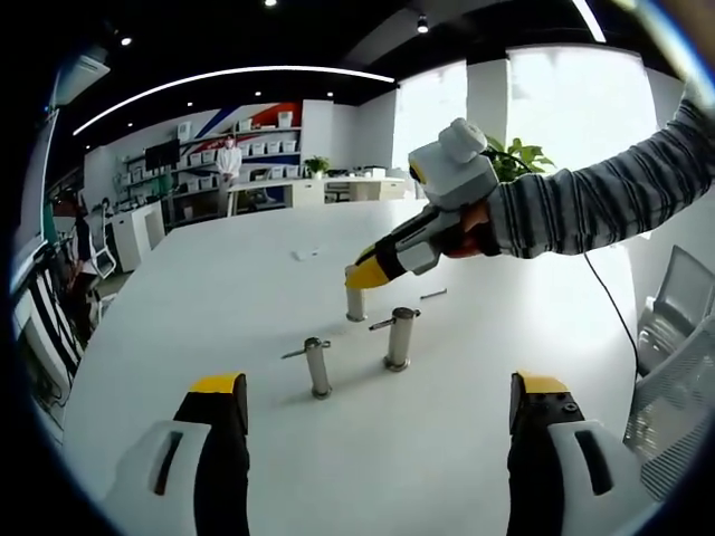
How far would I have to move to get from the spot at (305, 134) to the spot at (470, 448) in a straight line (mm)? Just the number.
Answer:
5604
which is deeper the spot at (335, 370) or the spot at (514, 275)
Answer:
spot at (514, 275)
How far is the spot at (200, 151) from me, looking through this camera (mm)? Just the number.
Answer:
3687
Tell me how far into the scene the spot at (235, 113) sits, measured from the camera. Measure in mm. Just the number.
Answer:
3763
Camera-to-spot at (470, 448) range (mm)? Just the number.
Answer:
138
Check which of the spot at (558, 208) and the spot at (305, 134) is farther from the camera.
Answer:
spot at (305, 134)
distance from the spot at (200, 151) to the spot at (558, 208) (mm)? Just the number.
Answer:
5917
